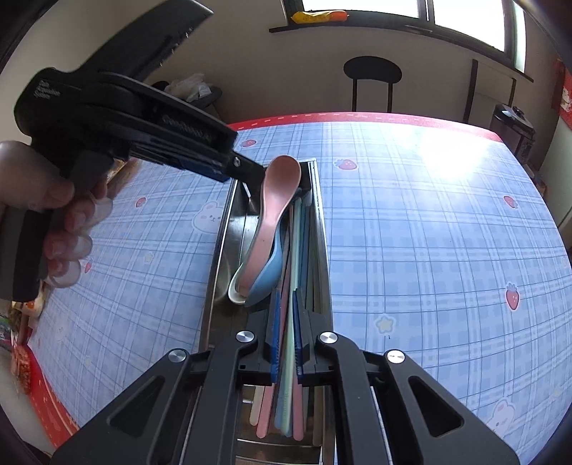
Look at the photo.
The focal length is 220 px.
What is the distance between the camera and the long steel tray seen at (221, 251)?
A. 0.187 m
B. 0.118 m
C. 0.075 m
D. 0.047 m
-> A
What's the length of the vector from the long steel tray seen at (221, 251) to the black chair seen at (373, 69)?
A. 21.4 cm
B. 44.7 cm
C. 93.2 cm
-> C
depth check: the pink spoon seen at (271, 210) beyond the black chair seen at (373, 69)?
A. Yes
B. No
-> B
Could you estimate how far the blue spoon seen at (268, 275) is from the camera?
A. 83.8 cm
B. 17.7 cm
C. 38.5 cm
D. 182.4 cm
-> B
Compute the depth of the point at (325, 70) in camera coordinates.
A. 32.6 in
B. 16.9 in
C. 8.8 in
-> A
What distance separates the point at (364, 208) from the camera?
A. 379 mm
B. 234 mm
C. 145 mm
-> B
